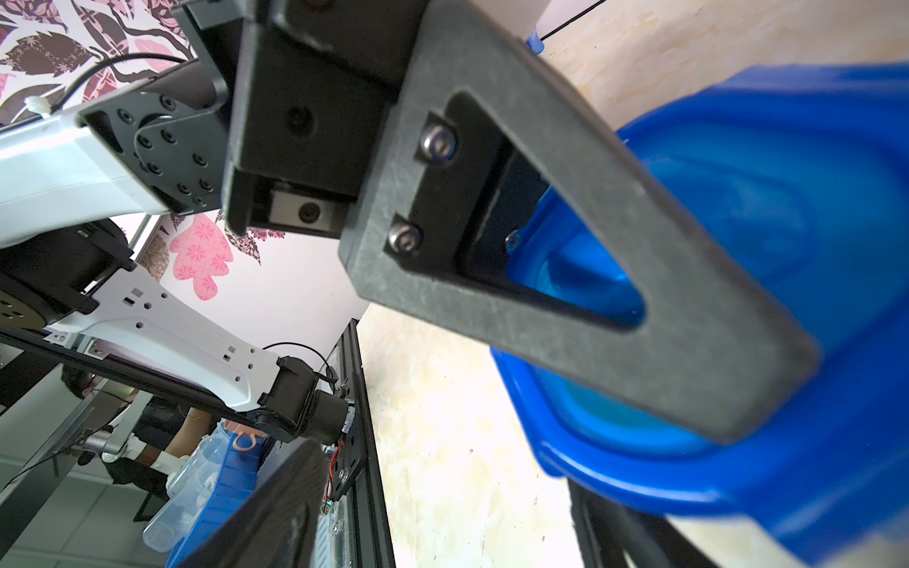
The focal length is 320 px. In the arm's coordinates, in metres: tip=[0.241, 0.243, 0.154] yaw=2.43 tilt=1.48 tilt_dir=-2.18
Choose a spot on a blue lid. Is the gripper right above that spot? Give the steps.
Blue lid: pixel (781, 152)
Spot straight below the gripper: below the image
Error right in the image ≈ 0.101 m
Error up in the image ≈ 0.013 m
Image right, in the arm's axes = (cos(yaw), sin(yaw)) = (cos(2.43), sin(2.43)) = (-0.757, 0.653)
Image up, in the arm's axes = (-sin(yaw), cos(yaw)) = (-0.653, -0.757)
Move = error right × image right + error up × image up = 0.101 × (-0.757, 0.653) + 0.013 × (-0.653, -0.757) = (-0.085, 0.056) m
Target = tip + move = (0.241, 0.243) + (-0.085, 0.056) = (0.156, 0.299) m
Distance to move = √((-0.085)² + 0.056²) = 0.102 m
Lined up (within 0.02 m)? 0.102 ≥ 0.02, so no
